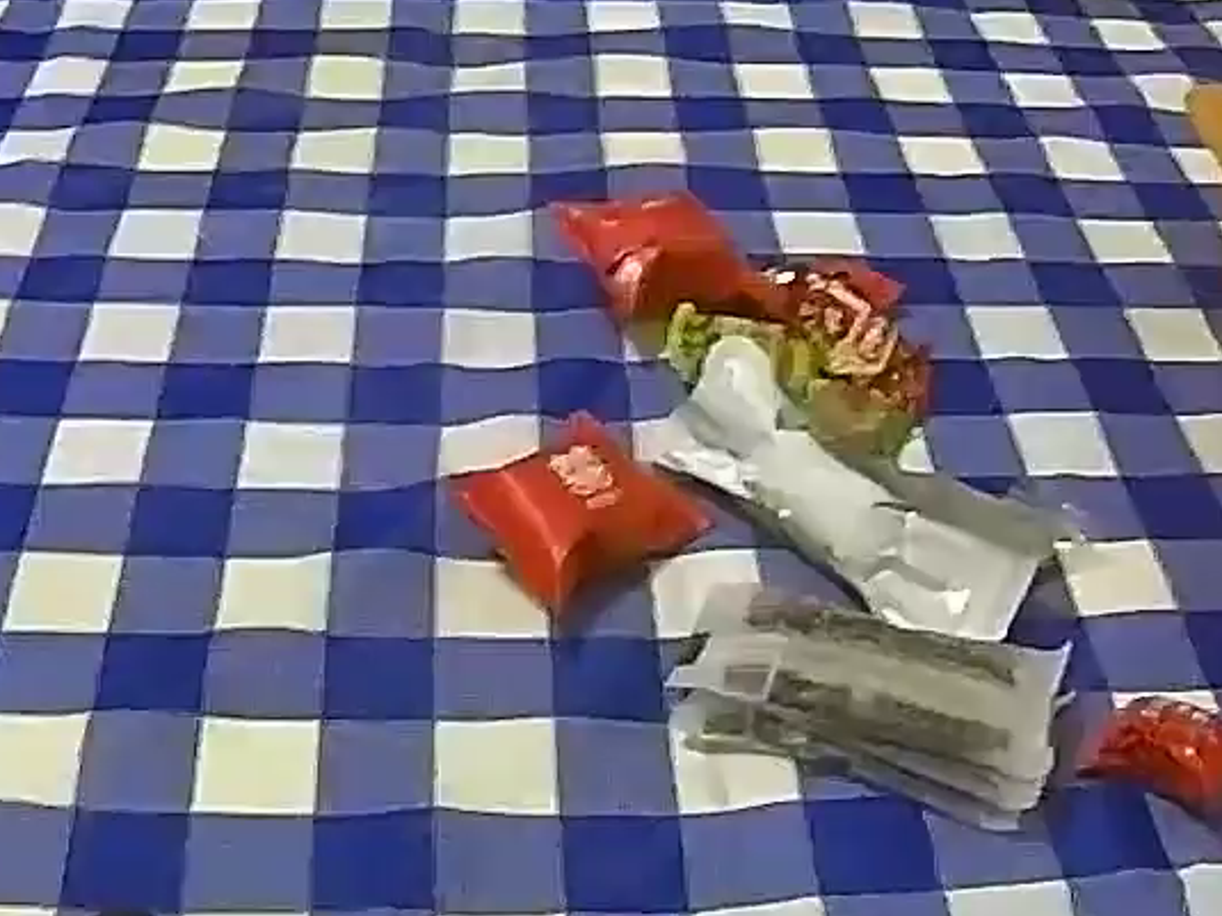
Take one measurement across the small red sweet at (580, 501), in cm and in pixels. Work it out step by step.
Actual size ~ 3.6 cm
Edges: (549, 443), (618, 569)
Size in the image = sqrt((618 - 549)**2 + (569 - 443)**2) = 144 px
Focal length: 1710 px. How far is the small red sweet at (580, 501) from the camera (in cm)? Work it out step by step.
Depth = focal length * actual size / size in the image = 1710 * 3.6 / 144 = 42.8 cm
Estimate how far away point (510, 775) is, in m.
0.382
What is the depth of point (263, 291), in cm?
51.2
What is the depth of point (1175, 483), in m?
0.482
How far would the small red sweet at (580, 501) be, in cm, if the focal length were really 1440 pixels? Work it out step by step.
Depth = focal length * actual size / size in the image = 1440 * 3.6 / 144 = 36.0 cm
